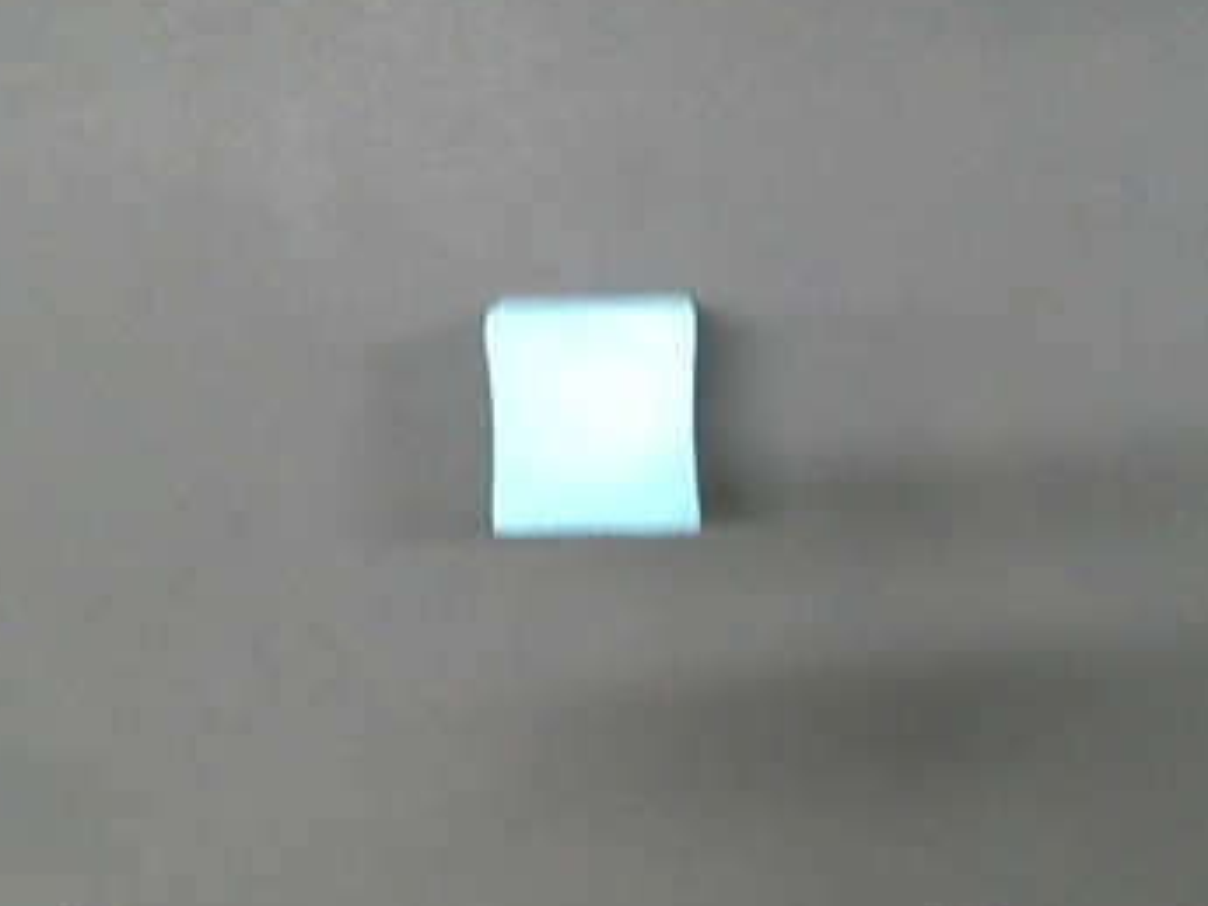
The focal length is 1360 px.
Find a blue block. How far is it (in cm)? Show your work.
Location: (589, 369)
Endpoints: (590, 300), (596, 534)
Span in the image = √((596 − 590)² + (534 − 300)²) = 234 px
True span ≈ 6.4 cm
Distance from the camera = focal length × true span ÷ span in the image = 1360 × 6.4 ÷ 234 = 37.2 cm
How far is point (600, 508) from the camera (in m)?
0.376
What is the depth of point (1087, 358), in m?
0.429
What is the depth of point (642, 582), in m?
0.444
